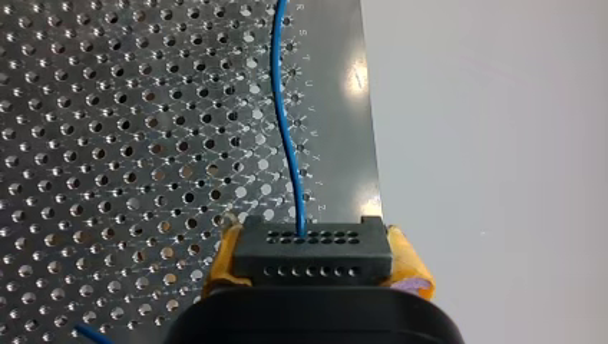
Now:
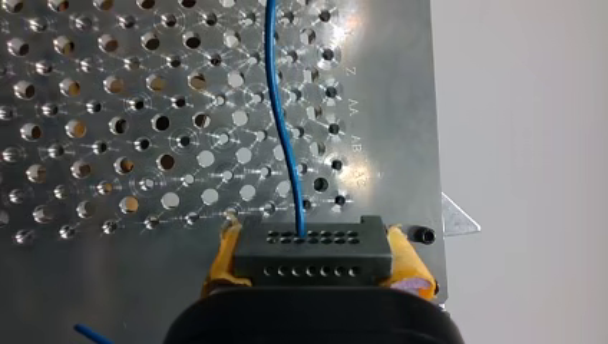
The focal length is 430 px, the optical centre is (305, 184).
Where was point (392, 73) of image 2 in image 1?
[351, 206]
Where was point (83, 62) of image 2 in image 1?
[145, 213]
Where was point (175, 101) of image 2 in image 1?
[203, 234]
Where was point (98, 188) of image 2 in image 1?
[152, 295]
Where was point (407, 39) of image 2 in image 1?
[362, 182]
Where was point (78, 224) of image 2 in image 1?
[139, 319]
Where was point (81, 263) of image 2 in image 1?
out of view
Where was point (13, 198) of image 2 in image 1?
[99, 303]
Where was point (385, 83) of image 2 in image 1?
[346, 214]
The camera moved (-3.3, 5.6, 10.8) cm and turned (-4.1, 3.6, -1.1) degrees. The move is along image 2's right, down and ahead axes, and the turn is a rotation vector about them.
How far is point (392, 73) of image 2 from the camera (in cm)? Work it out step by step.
Same point in image 1: (351, 206)
Lens distortion: small
With the camera's turn undone = (351, 206) rotated by (4.1, -3.6, 1.1) degrees = (324, 176)
Shift in y = 176 - 73 = 103 px
Pixels from centre = 176 - 184 = -8 px
Depth = (focal length · move down - pixels from centre · move ahead) / shift = (430 · 5.6 - (-8) · 10.8) / 103 = (2408 - (-86.4)) / 103 = 2494.4 / 103 = 24.2 cm
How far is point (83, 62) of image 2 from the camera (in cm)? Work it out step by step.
Same point in image 1: (145, 213)
Lens distortion: small
With the camera's turn undone = (145, 213) rotated by (4.1, -3.6, 1.1) degrees = (114, 179)
Shift in y = 179 - 62 = 117 px
Pixels from centre = 179 - 184 = -5 px
Depth = (focal length · move down - pixels from centre · move ahead) / shift = (430 · 5.6 - (-5) · 10.8) / 117 = (2408 - (-54)) / 117 = 2462 / 117 = 21.0 cm
